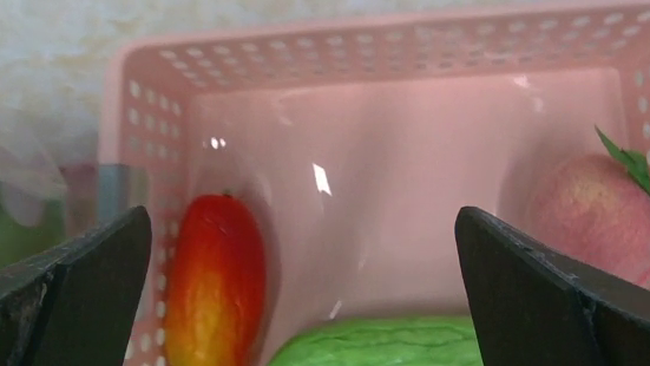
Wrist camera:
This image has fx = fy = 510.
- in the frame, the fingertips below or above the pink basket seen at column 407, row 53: Below
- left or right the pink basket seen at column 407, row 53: Right
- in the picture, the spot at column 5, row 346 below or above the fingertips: Below
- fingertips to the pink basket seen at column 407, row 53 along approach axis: 136 mm
